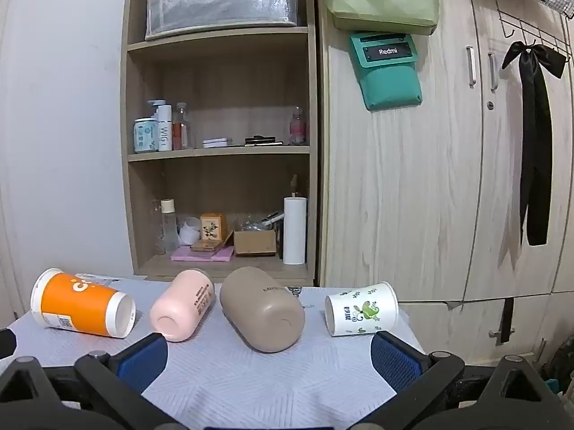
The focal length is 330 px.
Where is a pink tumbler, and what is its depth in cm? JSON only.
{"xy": [176, 313], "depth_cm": 37.8}
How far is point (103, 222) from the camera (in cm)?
120.4
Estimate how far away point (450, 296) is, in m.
0.774
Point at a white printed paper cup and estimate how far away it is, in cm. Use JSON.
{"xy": [370, 309], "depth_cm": 38.9}
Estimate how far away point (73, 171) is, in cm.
114.0
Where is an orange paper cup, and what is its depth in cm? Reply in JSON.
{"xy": [64, 301], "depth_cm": 37.2}
